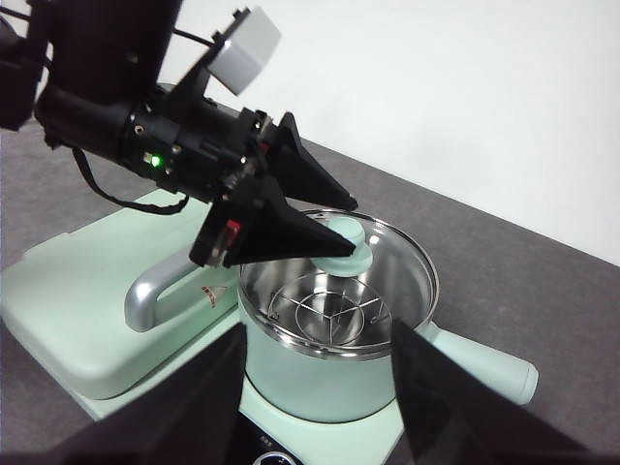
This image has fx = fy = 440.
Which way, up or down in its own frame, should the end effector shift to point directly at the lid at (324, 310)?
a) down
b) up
a
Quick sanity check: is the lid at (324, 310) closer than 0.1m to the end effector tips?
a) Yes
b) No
b
